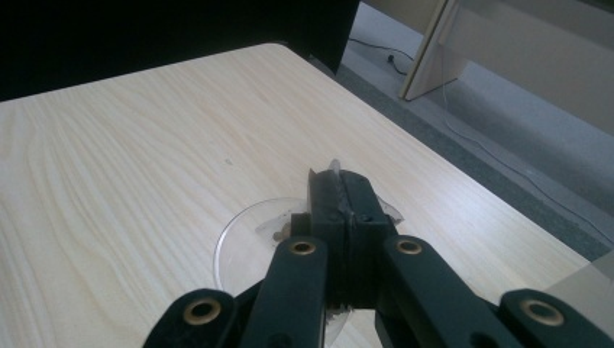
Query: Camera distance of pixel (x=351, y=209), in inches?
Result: Depth: 3.6 inches.
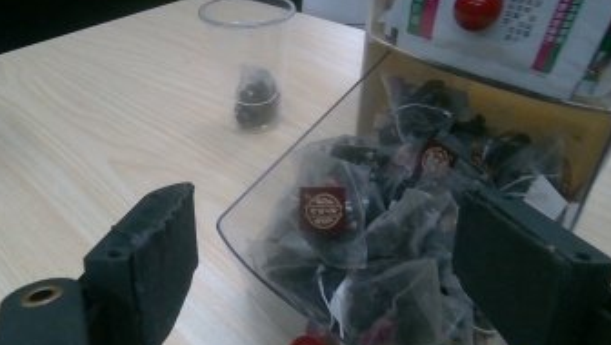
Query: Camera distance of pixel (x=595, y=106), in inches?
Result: Depth: 6.3 inches.
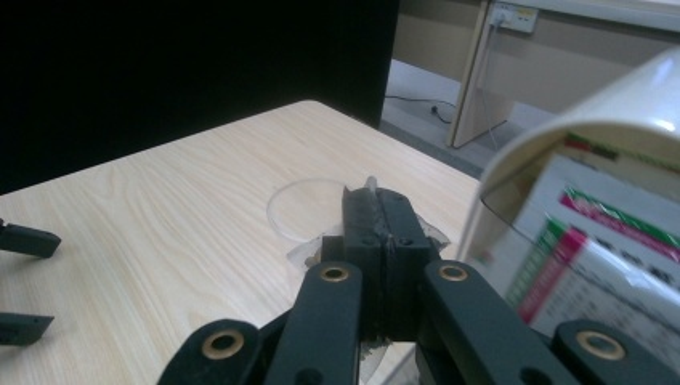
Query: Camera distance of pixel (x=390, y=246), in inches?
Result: Depth: 3.3 inches.
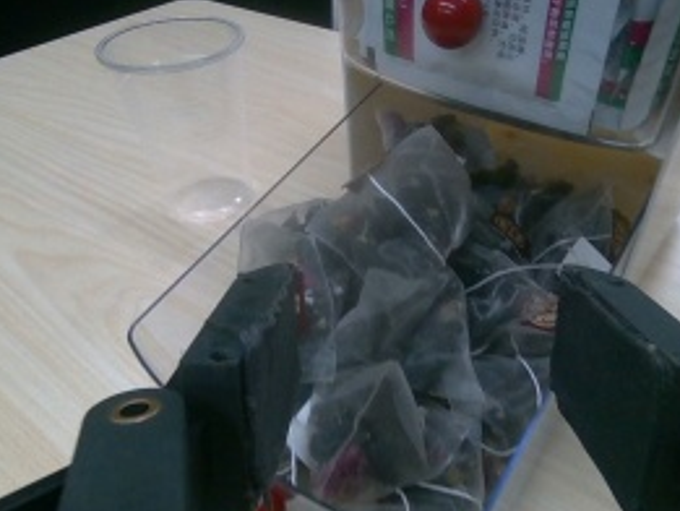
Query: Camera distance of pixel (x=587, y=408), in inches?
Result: Depth: 3.4 inches.
